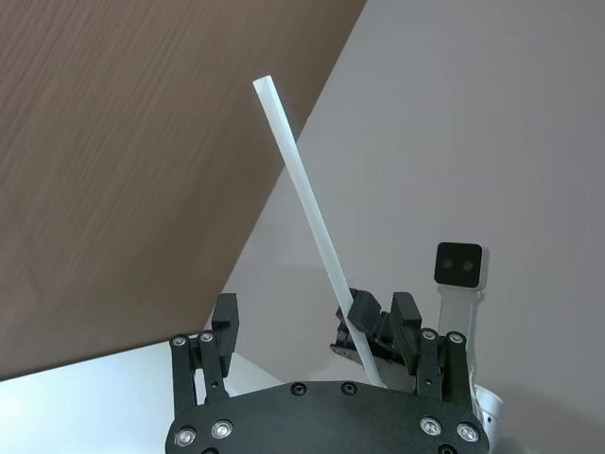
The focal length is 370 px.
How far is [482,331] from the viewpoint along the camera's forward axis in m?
0.638

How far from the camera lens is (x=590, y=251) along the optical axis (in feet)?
1.916

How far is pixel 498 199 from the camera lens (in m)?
0.661

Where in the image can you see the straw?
(307,208)

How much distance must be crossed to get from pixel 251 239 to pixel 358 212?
0.250 m

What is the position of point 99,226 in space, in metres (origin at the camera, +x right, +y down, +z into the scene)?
(-0.244, -0.003, 0.447)

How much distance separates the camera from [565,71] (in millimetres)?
642

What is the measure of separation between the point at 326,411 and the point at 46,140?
0.360 meters

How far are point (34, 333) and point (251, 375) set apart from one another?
1.432 feet

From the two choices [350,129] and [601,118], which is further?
[350,129]

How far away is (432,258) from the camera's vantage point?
0.728 meters

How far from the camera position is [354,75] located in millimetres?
815

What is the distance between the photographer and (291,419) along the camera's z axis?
0.400 feet

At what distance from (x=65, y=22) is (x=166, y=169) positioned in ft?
0.712

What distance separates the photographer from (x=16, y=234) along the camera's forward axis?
358mm

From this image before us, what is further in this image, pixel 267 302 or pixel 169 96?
pixel 267 302

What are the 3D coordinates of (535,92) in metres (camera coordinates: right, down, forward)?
(0.419, -0.245, 0.659)

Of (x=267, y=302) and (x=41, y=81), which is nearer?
(x=41, y=81)
